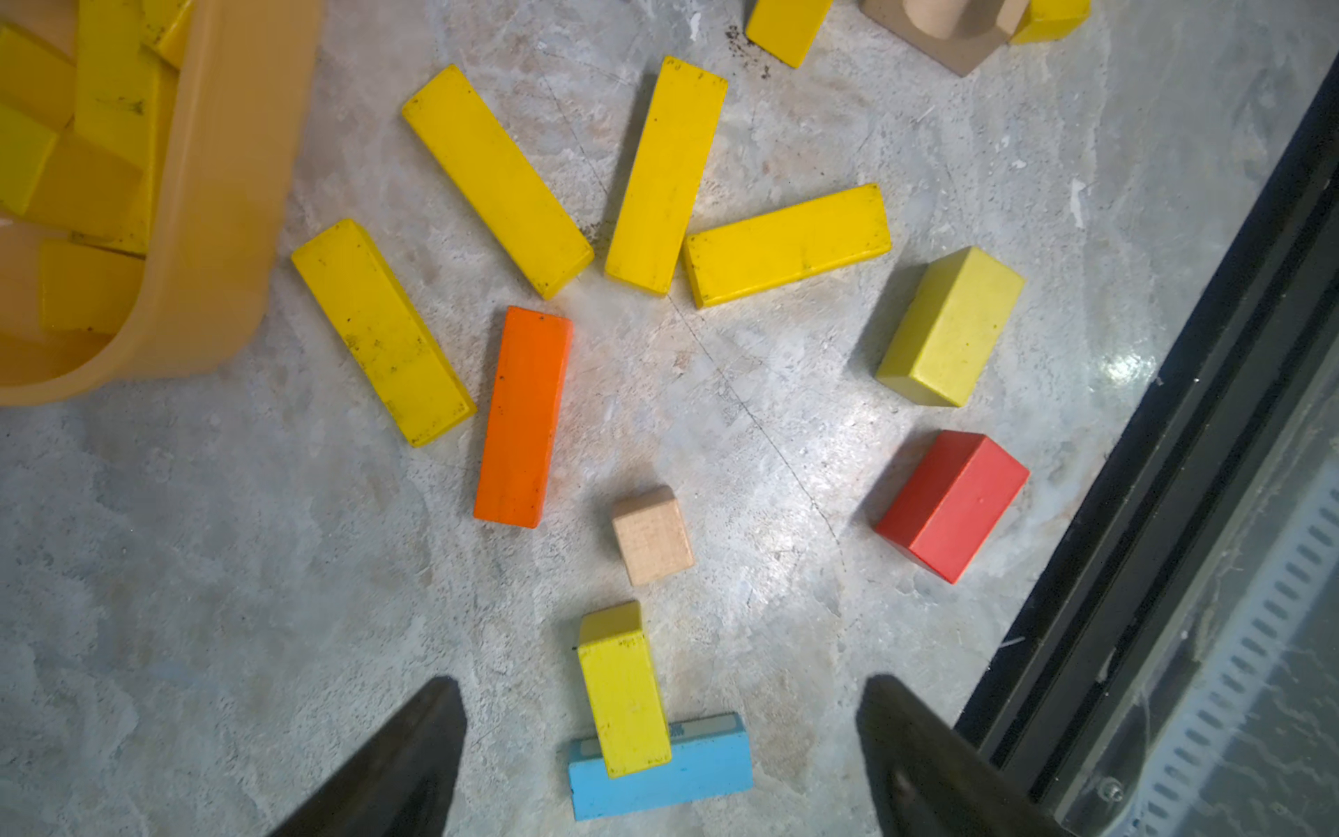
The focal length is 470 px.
The orange bar at [537, 335] — how long is it? [m]
around 0.087 m

What's the grasp width for the yellow block at [448, 114]? [m]
around 0.029 m

What width must the gripper clear to close on the orange bar at [537, 335]? [m]
around 0.029 m

How long does the yellow bar at [806, 239] measure from end to end? [m]
around 0.092 m

Tell me how far it is between the yellow bar at [806, 239] and the blue block at [708, 768]. [m]
around 0.231 m

